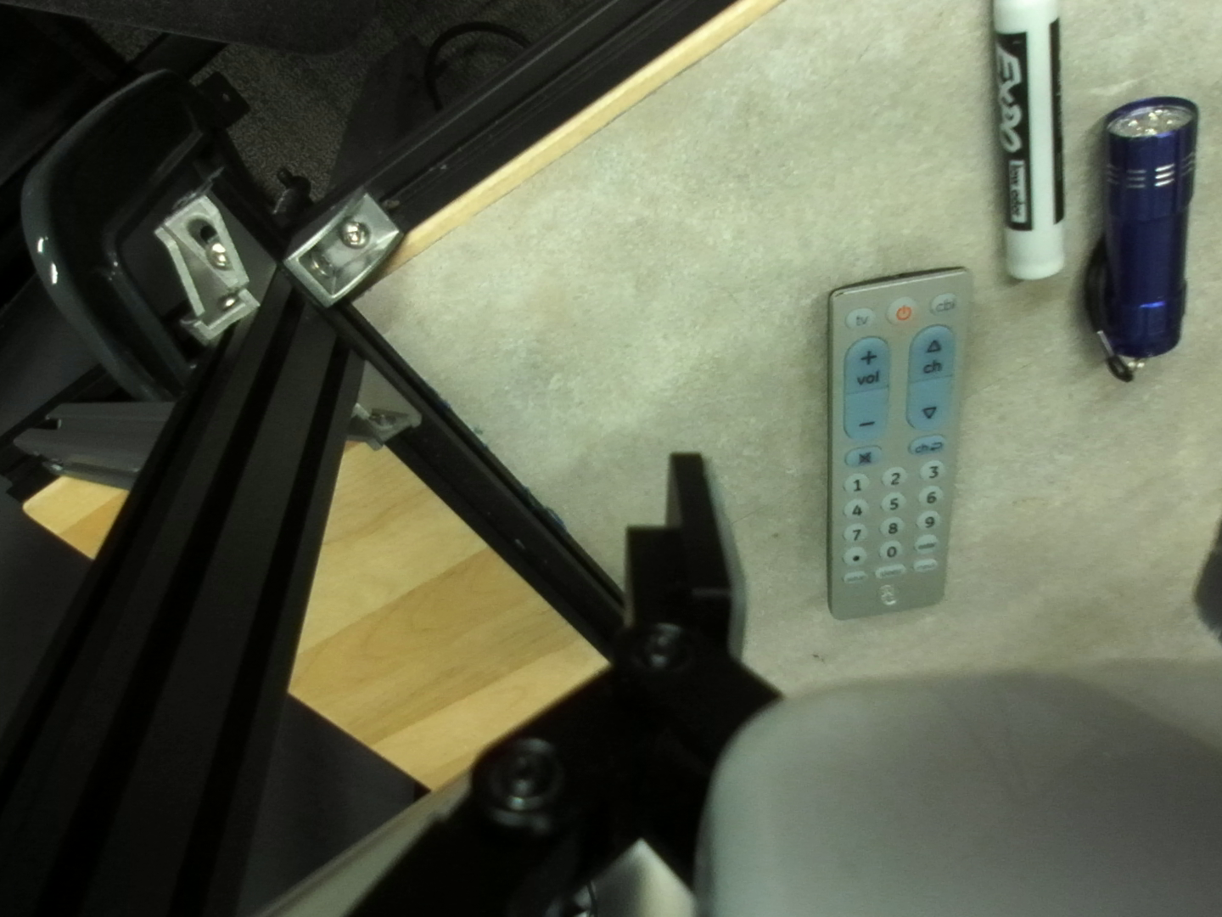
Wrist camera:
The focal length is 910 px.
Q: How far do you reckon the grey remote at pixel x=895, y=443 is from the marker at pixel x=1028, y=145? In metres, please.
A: Approximately 0.109 metres.
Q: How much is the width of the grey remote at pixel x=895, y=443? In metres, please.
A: Approximately 0.049 metres.
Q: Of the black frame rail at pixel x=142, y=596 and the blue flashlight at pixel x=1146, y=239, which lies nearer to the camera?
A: The black frame rail.
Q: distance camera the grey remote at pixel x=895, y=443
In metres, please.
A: Approximately 0.335 metres.
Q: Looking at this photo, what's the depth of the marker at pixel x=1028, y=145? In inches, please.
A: Approximately 10.9 inches.
